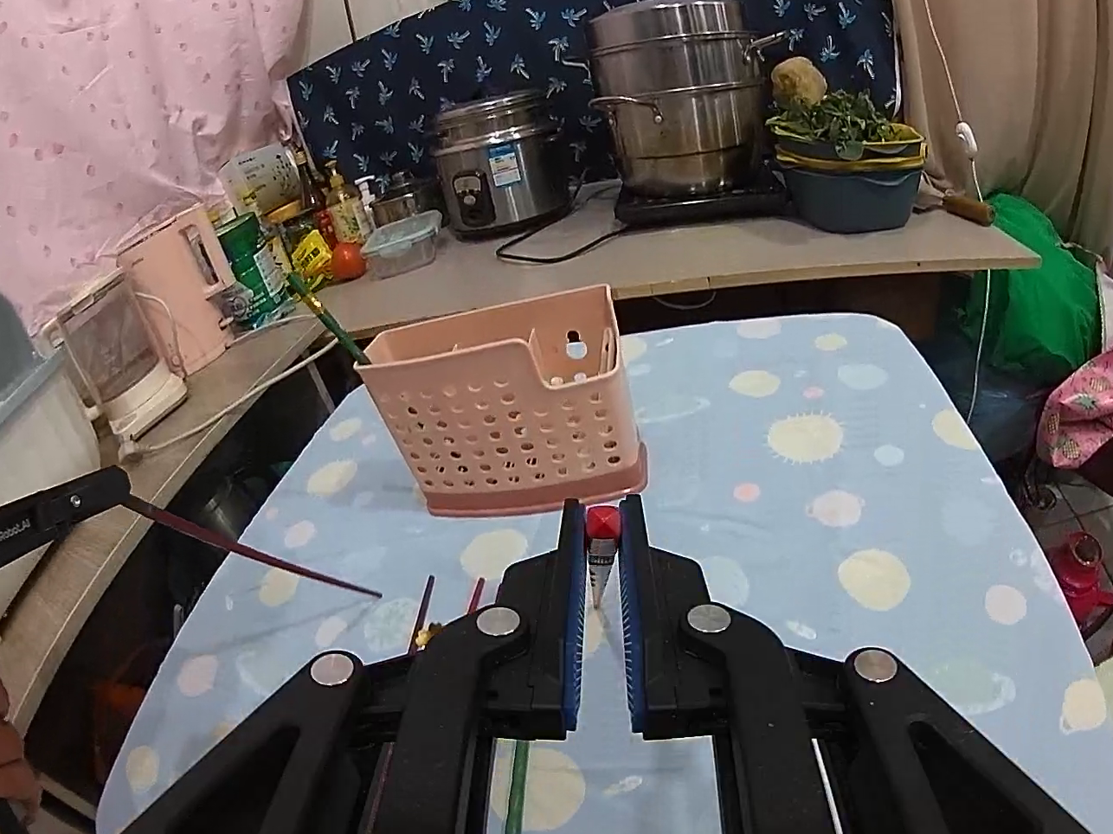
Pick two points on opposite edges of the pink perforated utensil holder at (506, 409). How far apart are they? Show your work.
Physical span ≈ 16.0 cm
Edge pixels: (479, 309), (522, 513)
Apparent span = sqrt((522 - 479)^2 + (513 - 309)^2) = 208 px
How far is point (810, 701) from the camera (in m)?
0.061
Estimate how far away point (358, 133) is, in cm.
115.5
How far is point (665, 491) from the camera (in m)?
0.392
